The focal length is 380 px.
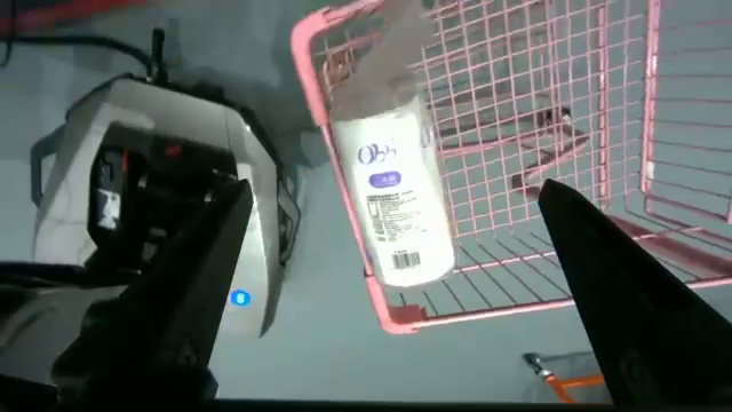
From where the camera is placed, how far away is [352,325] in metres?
1.277

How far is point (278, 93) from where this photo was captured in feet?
3.339

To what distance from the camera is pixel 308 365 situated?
1332 millimetres

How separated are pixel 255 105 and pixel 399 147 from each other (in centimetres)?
83.3

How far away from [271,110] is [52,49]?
0.539 m

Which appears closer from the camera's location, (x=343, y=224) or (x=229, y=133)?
(x=229, y=133)

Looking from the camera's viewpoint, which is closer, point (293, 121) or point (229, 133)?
point (229, 133)

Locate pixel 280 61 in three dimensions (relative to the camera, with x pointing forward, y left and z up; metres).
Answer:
(0.984, 0.210, 0.381)

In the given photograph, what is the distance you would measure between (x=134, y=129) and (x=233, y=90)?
0.302 metres

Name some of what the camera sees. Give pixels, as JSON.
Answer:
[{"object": "pink wire cart", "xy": [480, 309]}, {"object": "white tissue pack", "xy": [389, 196]}]

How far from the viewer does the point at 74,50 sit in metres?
0.940

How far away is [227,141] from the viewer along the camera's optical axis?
0.801m

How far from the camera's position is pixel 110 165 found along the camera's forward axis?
2.698ft

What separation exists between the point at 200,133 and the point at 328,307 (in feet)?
2.282

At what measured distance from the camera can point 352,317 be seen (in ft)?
4.142

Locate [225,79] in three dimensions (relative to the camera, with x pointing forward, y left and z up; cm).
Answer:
(99.8, 35.8, 33.8)

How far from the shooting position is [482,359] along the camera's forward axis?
1.418 metres
